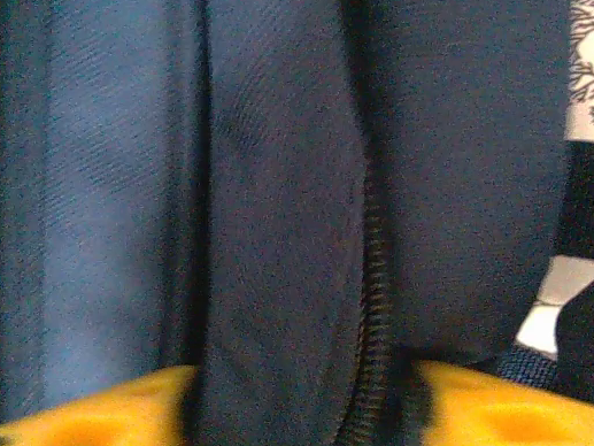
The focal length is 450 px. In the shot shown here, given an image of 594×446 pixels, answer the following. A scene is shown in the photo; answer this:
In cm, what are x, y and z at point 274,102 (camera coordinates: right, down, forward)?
(-0.4, -2.2, 8.1)

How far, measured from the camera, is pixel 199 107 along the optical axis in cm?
8.7

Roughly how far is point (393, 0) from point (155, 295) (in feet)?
0.244

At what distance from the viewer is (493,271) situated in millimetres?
89

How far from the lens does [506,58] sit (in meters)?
0.084

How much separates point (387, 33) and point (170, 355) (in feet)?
0.257

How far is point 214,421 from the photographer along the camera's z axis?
83 millimetres

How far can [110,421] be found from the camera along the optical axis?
71 mm

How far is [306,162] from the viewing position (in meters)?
0.082

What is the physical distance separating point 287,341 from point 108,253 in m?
0.041

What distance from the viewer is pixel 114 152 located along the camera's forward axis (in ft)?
0.291

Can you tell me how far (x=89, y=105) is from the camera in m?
0.089

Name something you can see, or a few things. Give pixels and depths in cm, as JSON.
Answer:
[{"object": "zipper", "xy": [376, 282], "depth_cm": 8.5}]

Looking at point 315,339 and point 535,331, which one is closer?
point 315,339

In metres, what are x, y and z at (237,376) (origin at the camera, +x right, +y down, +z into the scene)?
(-0.011, 0.029, 0.085)

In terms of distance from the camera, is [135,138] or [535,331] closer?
[135,138]
